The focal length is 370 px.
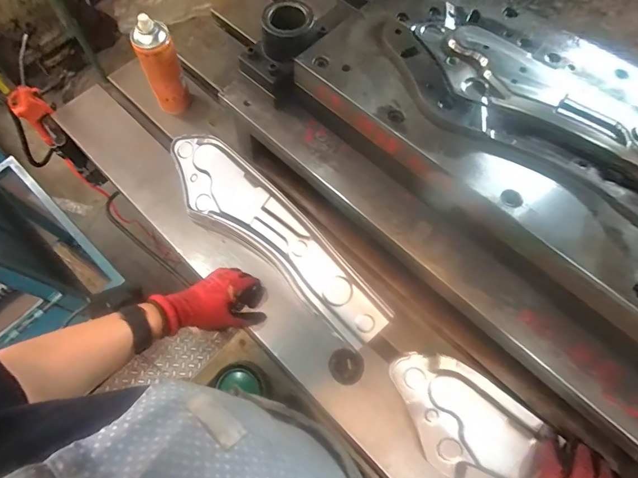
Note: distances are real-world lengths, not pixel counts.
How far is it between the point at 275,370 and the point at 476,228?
1.246 ft

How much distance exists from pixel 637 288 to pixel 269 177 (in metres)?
0.49

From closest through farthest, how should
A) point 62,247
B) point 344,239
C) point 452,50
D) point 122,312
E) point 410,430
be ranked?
1. point 122,312
2. point 452,50
3. point 410,430
4. point 344,239
5. point 62,247

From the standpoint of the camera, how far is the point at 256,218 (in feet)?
1.88

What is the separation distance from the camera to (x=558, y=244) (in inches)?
16.22

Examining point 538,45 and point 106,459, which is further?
point 538,45

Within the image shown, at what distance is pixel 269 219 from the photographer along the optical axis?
0.57 m

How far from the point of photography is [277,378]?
1.991 feet

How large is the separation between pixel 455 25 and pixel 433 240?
28.1 cm

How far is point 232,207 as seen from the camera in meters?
0.58

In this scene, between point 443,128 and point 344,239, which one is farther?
point 344,239

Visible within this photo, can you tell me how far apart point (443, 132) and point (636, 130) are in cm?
20.1

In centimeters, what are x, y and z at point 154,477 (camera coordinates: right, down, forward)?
(-9.3, 13.4, 19.8)

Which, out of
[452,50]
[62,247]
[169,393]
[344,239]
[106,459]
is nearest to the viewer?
[106,459]

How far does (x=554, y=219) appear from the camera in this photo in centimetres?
41.8

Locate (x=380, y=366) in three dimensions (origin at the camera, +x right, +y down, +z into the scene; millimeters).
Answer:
(88, 192, 567)

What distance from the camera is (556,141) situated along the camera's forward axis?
0.45m

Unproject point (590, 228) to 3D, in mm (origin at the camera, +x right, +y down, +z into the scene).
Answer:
(278, -11, 417)

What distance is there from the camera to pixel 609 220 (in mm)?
424

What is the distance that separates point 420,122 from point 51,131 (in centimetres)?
72.2

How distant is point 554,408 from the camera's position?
21.02 inches

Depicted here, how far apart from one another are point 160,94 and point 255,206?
32.1 centimetres
